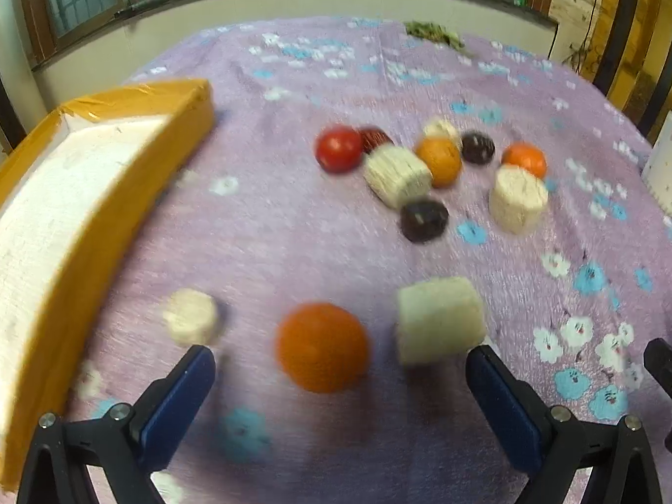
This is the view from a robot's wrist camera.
Q1. Grasp planning: width of the orange? Report lengths in centimetres. Format: JSON
A1. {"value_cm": 3.3}

Q2. Along the viewing direction, how far away is the red tomato? Report lengths in centimetres. Format: JSON
A2. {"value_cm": 17.0}

